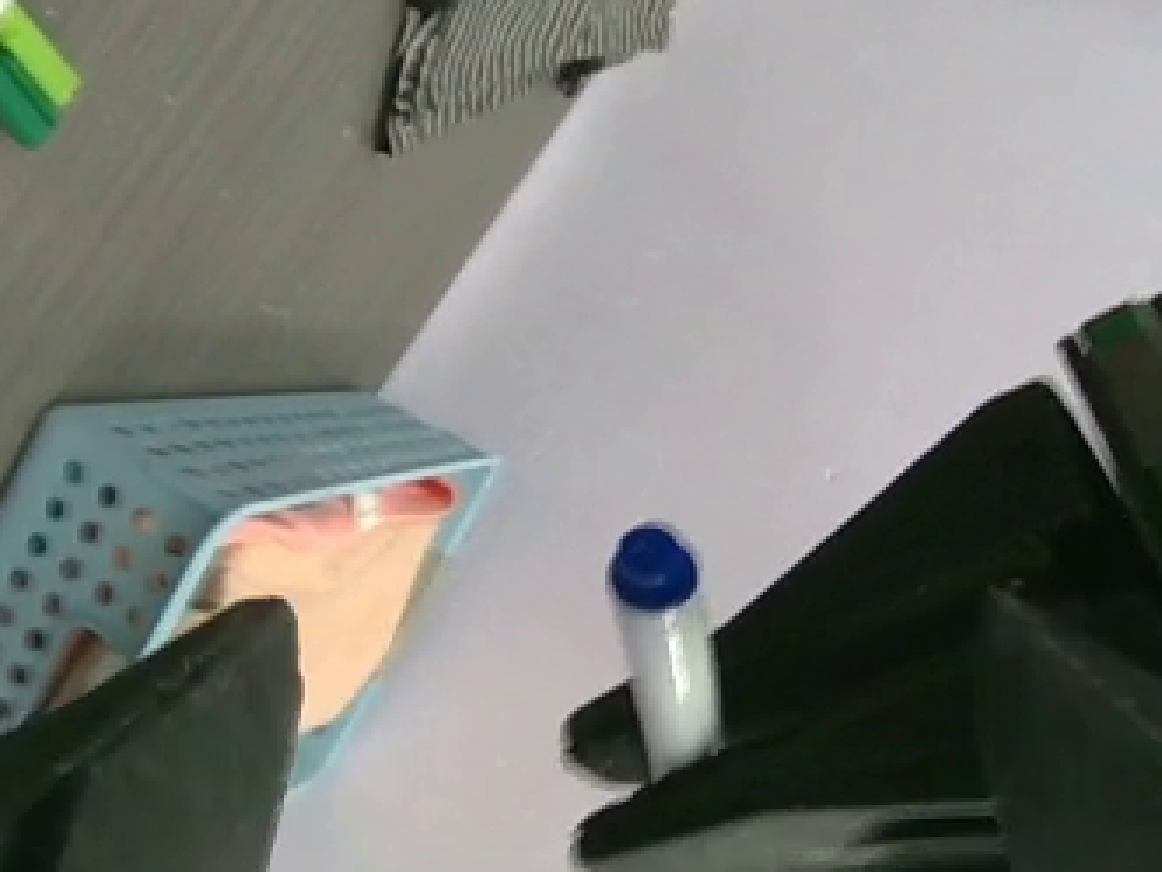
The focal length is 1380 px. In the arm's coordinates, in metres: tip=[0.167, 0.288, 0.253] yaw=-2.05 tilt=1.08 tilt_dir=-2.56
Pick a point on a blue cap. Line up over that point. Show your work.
Blue cap: pixel (656, 572)
Spot straight below the gripper: (622, 611)
Gap right in the image ≈ 0.005 m
Gap up in the image ≈ 0.004 m
Image right, in the arm's axes = (cos(yaw), sin(yaw)) = (cos(-2.05), sin(-2.05)) = (-0.461, -0.887)
Image up, in the arm's axes = (-sin(yaw), cos(yaw)) = (0.887, -0.461)
Move = gap right · image right + gap up · image up = 0.005 · (-0.461, -0.887) + 0.004 · (0.887, -0.461) = (0.001, -0.006) m
New position = tip + move = (0.167, 0.288) + (0.001, -0.006) = (0.168, 0.282) m
Distance to move = √(0.001² + (-0.006)²) = 0.006 m
Lined up before moving (within 0.02 m)? 0.006 < 0.02, so yes
